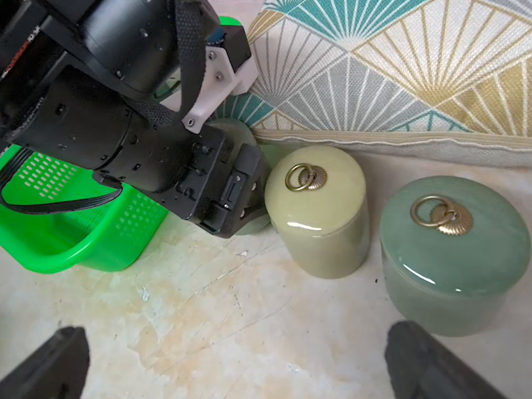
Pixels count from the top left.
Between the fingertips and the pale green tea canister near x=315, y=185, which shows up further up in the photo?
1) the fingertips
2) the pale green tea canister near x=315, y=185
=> 2)
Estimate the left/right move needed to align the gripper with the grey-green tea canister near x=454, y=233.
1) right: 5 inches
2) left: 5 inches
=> 1)
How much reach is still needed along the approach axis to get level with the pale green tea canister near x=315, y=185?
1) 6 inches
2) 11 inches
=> 1)
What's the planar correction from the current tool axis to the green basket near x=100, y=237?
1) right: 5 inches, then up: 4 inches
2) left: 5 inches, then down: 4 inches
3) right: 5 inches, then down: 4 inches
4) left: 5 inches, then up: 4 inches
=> 2)
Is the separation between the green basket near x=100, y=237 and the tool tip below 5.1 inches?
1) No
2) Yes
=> 1)
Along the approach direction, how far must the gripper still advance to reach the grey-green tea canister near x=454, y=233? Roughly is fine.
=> 4 inches
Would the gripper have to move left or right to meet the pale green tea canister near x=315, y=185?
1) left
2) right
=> 2)
